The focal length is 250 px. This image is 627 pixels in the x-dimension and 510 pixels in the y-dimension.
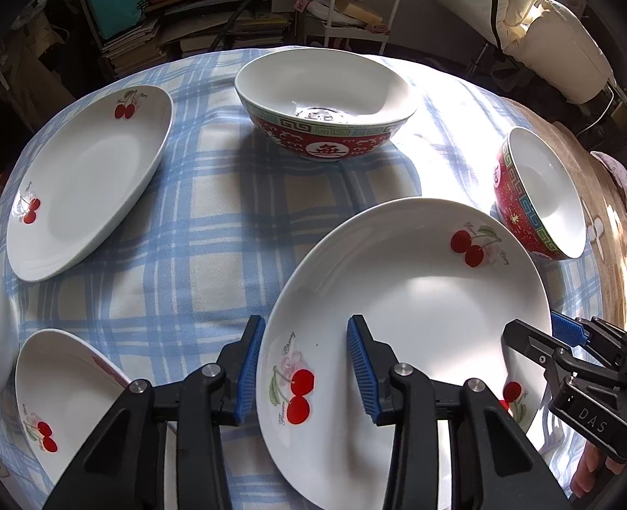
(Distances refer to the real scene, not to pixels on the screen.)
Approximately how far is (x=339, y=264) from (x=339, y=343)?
0.040 meters

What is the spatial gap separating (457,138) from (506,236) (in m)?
0.115

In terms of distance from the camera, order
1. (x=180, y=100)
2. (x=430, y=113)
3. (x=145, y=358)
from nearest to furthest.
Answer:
(x=145, y=358) < (x=180, y=100) < (x=430, y=113)

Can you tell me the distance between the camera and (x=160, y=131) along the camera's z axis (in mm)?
148

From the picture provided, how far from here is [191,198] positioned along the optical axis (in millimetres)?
134

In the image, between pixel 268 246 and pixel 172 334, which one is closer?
pixel 172 334

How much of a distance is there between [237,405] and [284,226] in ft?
0.329

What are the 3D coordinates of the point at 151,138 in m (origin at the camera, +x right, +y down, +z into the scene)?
(-0.130, -0.095, 0.156)

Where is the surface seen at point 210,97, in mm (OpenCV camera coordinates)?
(-86, -132, 168)

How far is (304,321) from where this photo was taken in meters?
0.113

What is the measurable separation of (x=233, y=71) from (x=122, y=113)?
0.374 ft

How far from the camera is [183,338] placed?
0.112 meters

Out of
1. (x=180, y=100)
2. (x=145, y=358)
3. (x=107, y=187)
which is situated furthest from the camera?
(x=180, y=100)

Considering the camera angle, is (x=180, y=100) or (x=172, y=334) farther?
(x=180, y=100)

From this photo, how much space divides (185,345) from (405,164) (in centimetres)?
18.2

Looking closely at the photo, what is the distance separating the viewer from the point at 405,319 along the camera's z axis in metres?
0.132

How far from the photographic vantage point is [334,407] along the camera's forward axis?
0.110 meters

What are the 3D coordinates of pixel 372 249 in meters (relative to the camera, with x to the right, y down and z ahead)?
(0.032, -0.003, 0.131)

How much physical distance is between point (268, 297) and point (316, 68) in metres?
0.167

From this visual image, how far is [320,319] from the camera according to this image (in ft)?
0.390

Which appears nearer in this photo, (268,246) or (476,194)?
(268,246)

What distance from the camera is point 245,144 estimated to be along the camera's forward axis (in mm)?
156

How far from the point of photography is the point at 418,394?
66 millimetres
